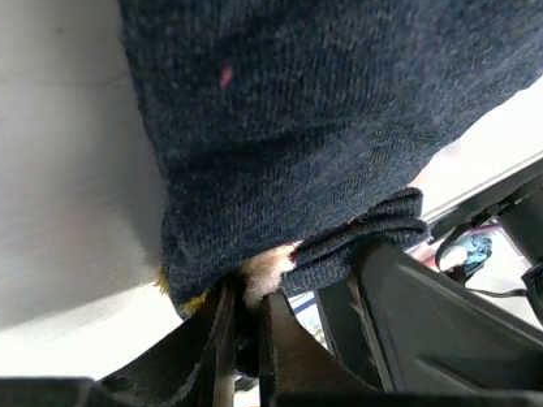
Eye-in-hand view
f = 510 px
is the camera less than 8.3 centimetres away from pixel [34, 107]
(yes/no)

Yes.

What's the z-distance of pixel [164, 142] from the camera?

7.5 centimetres.

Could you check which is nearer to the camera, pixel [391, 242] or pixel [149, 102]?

Pixel [149, 102].

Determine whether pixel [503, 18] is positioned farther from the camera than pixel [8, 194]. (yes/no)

Yes.

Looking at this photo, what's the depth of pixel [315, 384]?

7.5 centimetres.

